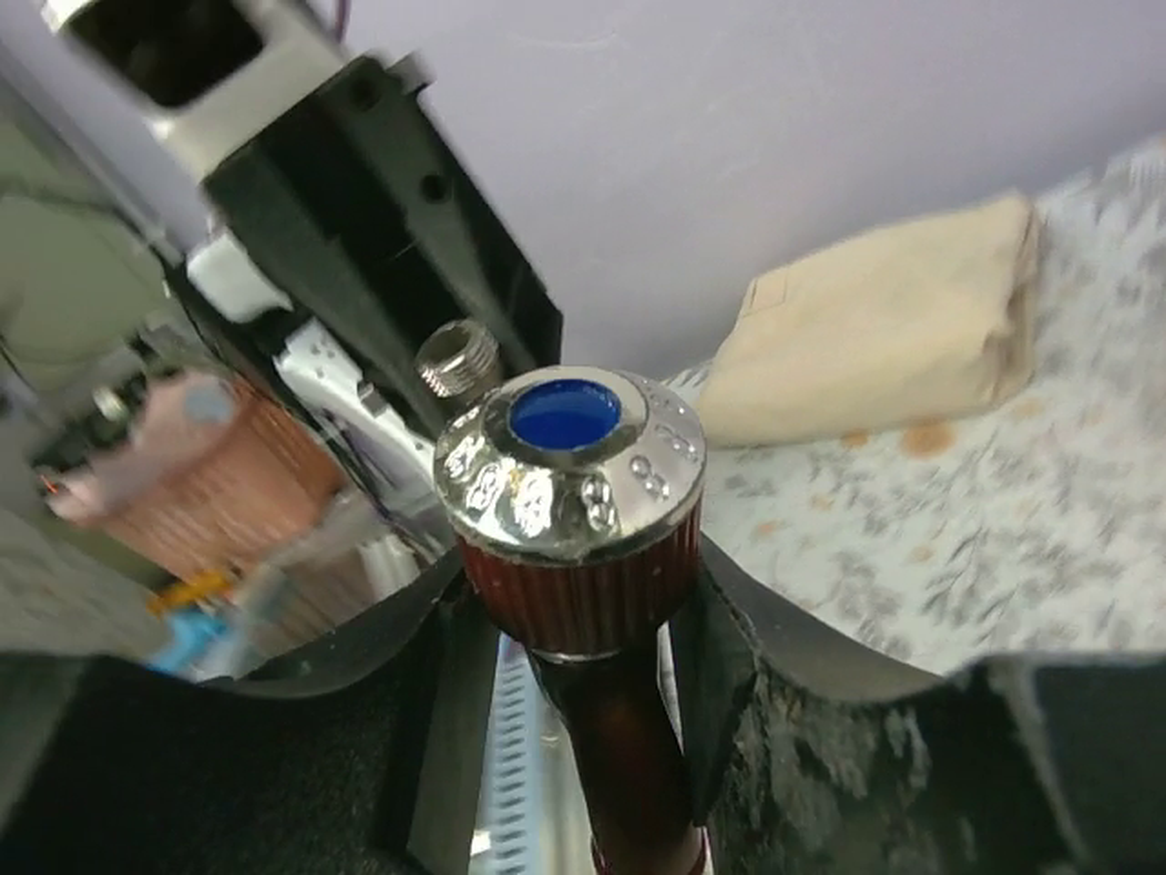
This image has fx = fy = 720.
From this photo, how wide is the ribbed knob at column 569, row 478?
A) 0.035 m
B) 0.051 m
A
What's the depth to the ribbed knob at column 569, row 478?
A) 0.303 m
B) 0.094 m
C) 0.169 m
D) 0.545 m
B
